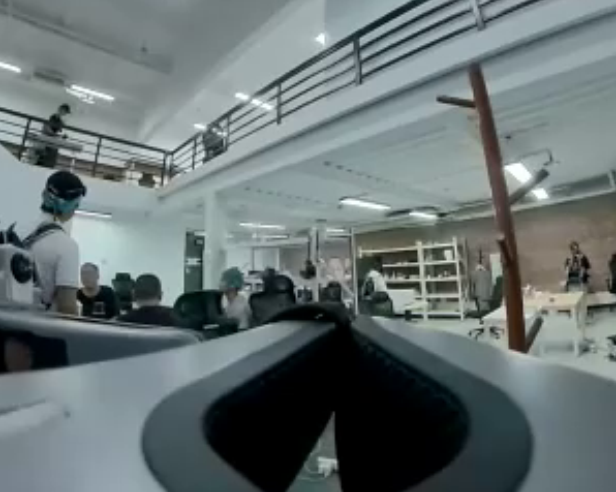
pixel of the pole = 499,199
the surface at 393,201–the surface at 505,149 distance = 2.4 metres
